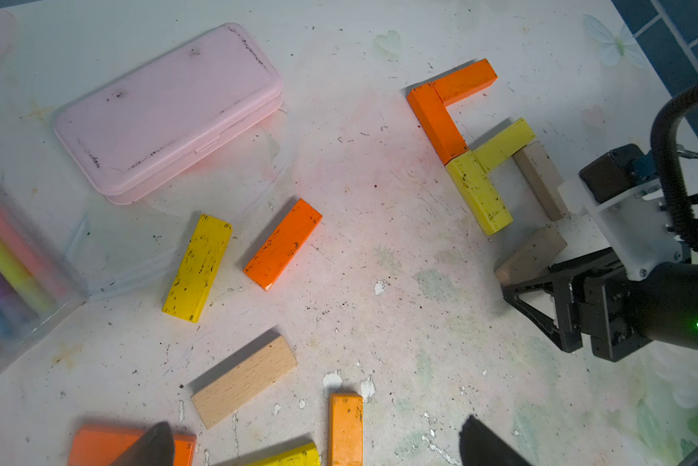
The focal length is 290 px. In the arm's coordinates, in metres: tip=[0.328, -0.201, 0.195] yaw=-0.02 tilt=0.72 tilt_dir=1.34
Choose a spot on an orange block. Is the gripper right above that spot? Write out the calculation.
Orange block: at (295, 229)
Spot straight below the gripper: (282, 367)
Error right in the picture ≈ 0.010 m
Error up in the picture ≈ 0.117 m
Picture right, in the arm's axes = (cos(yaw), sin(yaw)) = (cos(-0.02), sin(-0.02)) = (1.000, -0.020)
Picture up, in the arm's axes = (-sin(yaw), cos(yaw)) = (0.020, 1.000)
Move = error right × picture right + error up × picture up = 0.010 × (1.000, -0.020) + 0.117 × (0.020, 1.000) = (0.012, 0.117) m
Goal = tip + move = (0.328, -0.201) + (0.012, 0.117) = (0.340, -0.084) m
Length of the move = √(0.012² + 0.117²) = 0.118 m
Lined up (within 0.02 m)? 0.118 ≥ 0.02, so no
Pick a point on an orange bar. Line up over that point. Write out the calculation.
Orange bar: at (425, 102)
Spot straight below the gripper: (282, 367)
Error right in the picture ≈ 0.156 m
Error up in the picture ≈ 0.266 m
Picture right, in the arm's axes = (cos(yaw), sin(yaw)) = (cos(-0.02), sin(-0.02)) = (1.000, -0.020)
Picture up, in the arm's axes = (-sin(yaw), cos(yaw)) = (0.020, 1.000)
Move = error right × picture right + error up × picture up = 0.156 × (1.000, -0.020) + 0.266 × (0.020, 1.000) = (0.161, 0.263) m
Goal = tip + move = (0.328, -0.201) + (0.161, 0.263) = (0.489, 0.062) m
Length of the move = √(0.161² + 0.263²) = 0.308 m
Lined up before moving (within 0.02 m)? 0.308 ≥ 0.02, so no
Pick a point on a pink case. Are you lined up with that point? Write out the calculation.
Pink case: at (150, 124)
Spot straight below the gripper: (282, 367)
Error right in the picture ≈ -0.123 m
Error up in the picture ≈ 0.197 m
Picture right, in the arm's axes = (cos(yaw), sin(yaw)) = (cos(-0.02), sin(-0.02)) = (1.000, -0.020)
Picture up, in the arm's axes = (-sin(yaw), cos(yaw)) = (0.020, 1.000)
Move = error right × picture right + error up × picture up = -0.123 × (1.000, -0.020) + 0.197 × (0.020, 1.000) = (-0.119, 0.199) m
Goal = tip + move = (0.328, -0.201) + (-0.119, 0.199) = (0.209, -0.002) m
Length of the move = √((-0.119)² + 0.199²) = 0.232 m
Lined up (within 0.02 m)? 0.232 ≥ 0.02, so no
